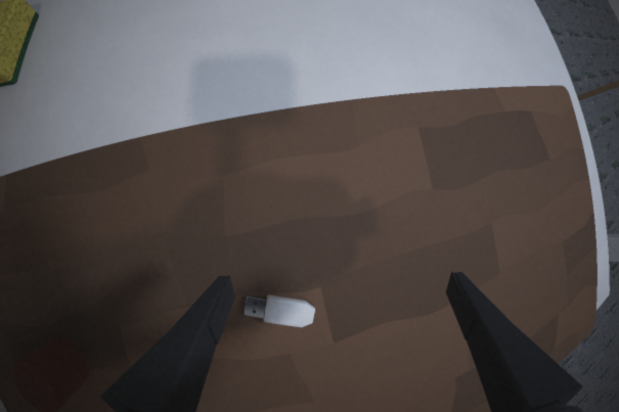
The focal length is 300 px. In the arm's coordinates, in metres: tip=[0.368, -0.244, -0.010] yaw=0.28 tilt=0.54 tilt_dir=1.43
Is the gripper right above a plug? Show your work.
Plug: pixel (280, 310)
Spot straight below the gripper: (308, 255)
Offset right in the picture ~ -0.018 m
Offset up in the picture ~ -0.032 m
Picture right, in the arm's axes = (cos(yaw), sin(yaw)) = (cos(0.28), sin(0.28)) = (0.961, 0.276)
Picture up, in the arm's axes = (-sin(yaw), cos(yaw)) = (-0.276, 0.961)
Move = offset right * picture right + offset up * picture up = -0.018 * (0.961, 0.276) + (-0.032) * (-0.276, 0.961) = (-0.008, -0.036) m
New position = tip + move = (0.368, -0.244) + (-0.008, -0.036) = (0.360, -0.280) m
Length of the move = sqrt((-0.008)**2 + (-0.036)**2) = 0.037 m
Lined up (within 0.02 m)? 0.037 >= 0.02, so no
